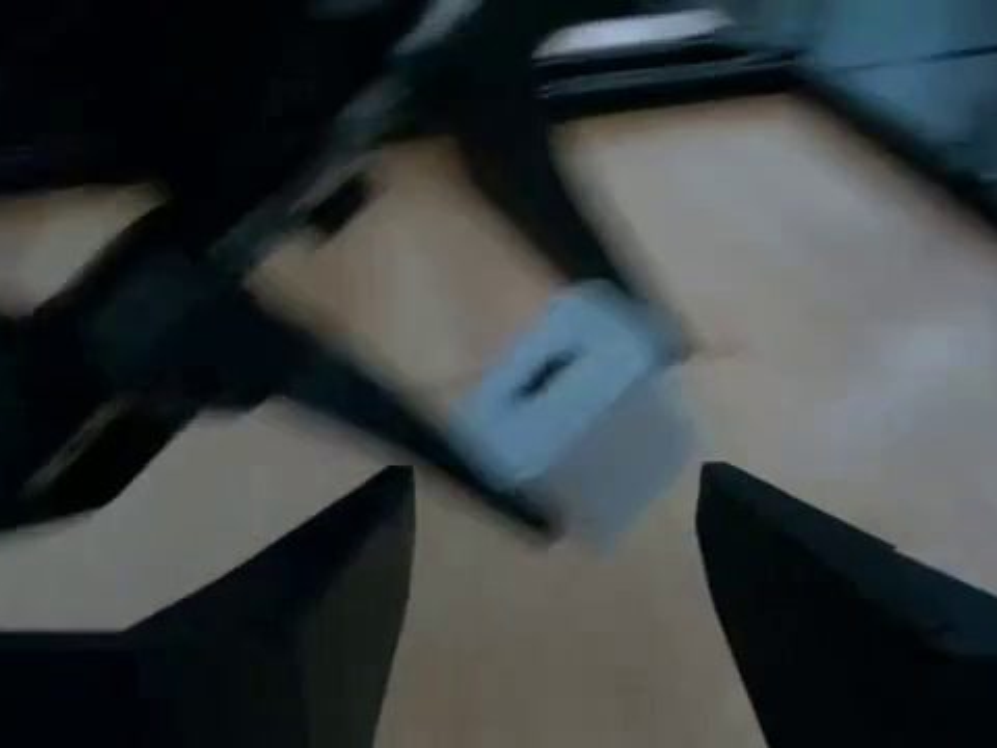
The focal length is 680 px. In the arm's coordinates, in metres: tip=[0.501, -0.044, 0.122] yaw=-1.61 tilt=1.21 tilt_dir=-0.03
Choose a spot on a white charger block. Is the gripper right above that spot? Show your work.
White charger block: pixel (572, 424)
Spot straight below the gripper: below the picture
Offset right in the picture ≈ 0.004 m
Offset up in the picture ≈ 0.016 m
Picture right, in the arm's axes = (cos(yaw), sin(yaw)) = (cos(-1.61), sin(-1.61)) = (-0.039, -0.999)
Picture up, in the arm's axes = (-sin(yaw), cos(yaw)) = (0.999, -0.039)
Move = offset right × picture right + offset up × picture up = 0.004 × (-0.039, -0.999) + 0.016 × (0.999, -0.039) = (0.016, -0.005) m
Target = tip + move = (0.501, -0.044) + (0.016, -0.005) = (0.517, -0.049) m
Distance to move = √(0.016² + (-0.005)²) = 0.017 m
Lined up (within 0.02 m)? 0.017 < 0.02, so yes
